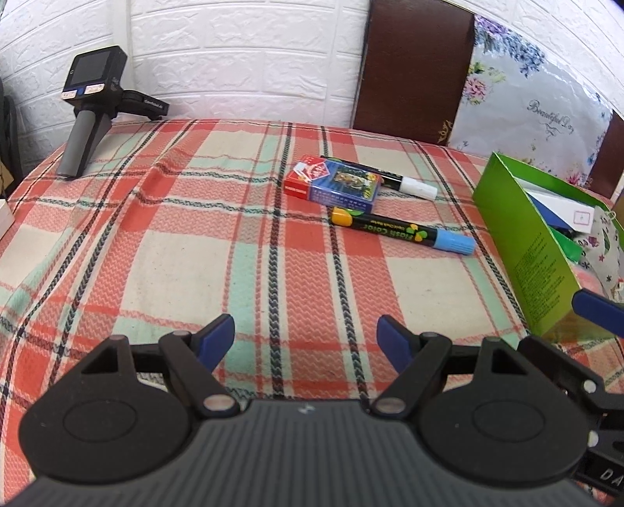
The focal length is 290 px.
> Point to the table, then give the depth in millimeters.
(163, 250), 208mm
> Locate the red-and-blue card pack and estimate the distance from the camera (millimeters).
(330, 183), 268mm
> how far away is the spot at pixel (444, 157) from the spot at pixel (191, 35)
Answer in a sentence.
The actual distance between the spot at pixel (191, 35) and the spot at pixel (444, 157) is close to 426mm.
> Locate the white cap and estimate the distance from the camera (millimeters).
(405, 185), 289mm
> how far between the spot at pixel (388, 366) and the spot at pixel (377, 355)
Answer in a sentence.
The direct distance between the spot at pixel (388, 366) and the spot at pixel (377, 355) works out to 10mm.
